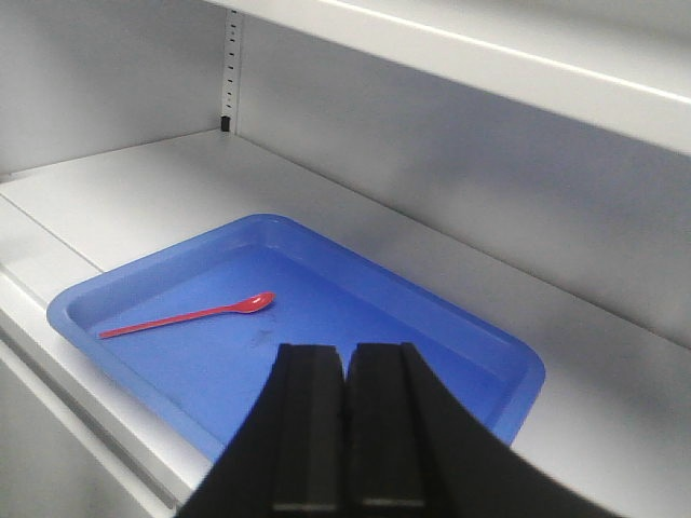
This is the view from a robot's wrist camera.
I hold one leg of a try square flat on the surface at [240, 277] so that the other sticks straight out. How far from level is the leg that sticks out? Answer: 89 degrees
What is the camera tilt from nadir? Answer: 58 degrees
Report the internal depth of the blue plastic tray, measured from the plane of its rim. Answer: 3.1cm
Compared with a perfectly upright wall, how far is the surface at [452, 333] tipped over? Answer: 19 degrees
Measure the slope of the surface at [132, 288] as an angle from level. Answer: 72 degrees
